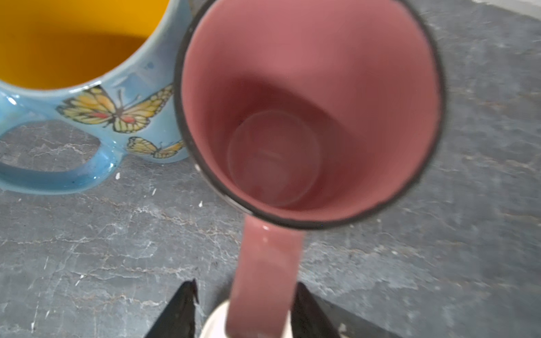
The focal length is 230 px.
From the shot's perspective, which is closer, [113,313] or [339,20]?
[339,20]

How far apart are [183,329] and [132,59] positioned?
3.36 inches

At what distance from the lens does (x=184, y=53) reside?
72mm

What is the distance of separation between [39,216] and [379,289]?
0.270m

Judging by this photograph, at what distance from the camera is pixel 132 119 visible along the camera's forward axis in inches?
3.72

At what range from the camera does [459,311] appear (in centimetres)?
18.7

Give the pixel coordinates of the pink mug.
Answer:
[309, 98]

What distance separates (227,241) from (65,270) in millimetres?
127

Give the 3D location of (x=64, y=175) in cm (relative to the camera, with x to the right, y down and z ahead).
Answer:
(-13.3, 0.4, 13.3)

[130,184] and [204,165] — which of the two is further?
[130,184]

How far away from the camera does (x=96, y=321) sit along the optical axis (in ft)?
0.523

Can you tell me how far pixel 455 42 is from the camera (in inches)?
8.80

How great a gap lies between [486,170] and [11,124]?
0.992 ft

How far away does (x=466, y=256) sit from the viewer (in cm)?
19.4

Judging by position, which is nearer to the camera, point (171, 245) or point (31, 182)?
point (31, 182)

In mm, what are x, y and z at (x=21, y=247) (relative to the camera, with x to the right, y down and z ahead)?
(-197, 58, 161)

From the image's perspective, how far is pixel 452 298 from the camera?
18.8 centimetres

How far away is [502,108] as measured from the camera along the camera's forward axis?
217mm
